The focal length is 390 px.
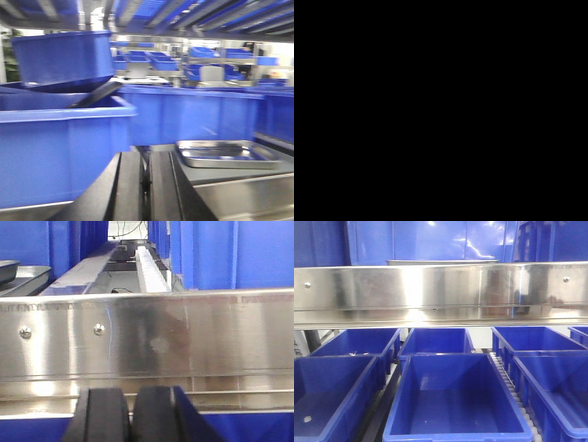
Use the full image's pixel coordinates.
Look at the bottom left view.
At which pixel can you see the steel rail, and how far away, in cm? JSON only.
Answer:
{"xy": [203, 337], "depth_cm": 29.0}

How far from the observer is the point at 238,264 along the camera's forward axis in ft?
1.022

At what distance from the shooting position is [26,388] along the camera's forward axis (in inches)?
11.73

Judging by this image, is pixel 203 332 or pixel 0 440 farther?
pixel 0 440

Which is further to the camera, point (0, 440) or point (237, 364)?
point (0, 440)

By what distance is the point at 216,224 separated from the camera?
12.03 inches

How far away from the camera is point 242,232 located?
30.5cm

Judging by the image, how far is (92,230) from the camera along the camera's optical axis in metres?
0.756

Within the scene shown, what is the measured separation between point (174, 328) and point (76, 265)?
31.7cm

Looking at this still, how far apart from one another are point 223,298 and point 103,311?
8.6 centimetres

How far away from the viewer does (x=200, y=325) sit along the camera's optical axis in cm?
28.7

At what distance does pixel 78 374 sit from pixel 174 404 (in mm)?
201

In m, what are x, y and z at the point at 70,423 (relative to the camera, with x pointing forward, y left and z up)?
(0.098, 0.019, -0.023)

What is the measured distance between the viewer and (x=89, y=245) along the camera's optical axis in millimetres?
733

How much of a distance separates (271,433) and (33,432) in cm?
54.3

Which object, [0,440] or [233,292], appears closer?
[233,292]

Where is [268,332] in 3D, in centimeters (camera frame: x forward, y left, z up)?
(29.0, -8.8, 0.0)

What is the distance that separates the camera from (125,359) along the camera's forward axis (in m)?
0.292
